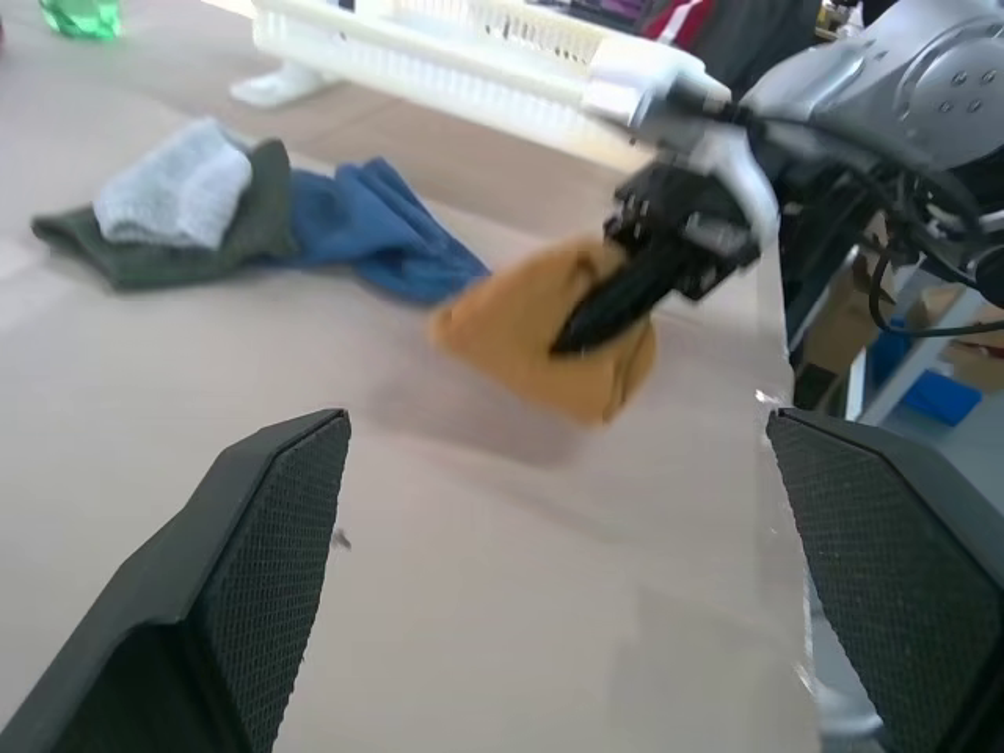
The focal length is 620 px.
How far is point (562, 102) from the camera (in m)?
0.40
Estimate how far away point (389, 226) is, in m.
0.34
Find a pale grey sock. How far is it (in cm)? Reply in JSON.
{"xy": [176, 196], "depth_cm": 32.1}
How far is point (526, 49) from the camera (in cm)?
61.0
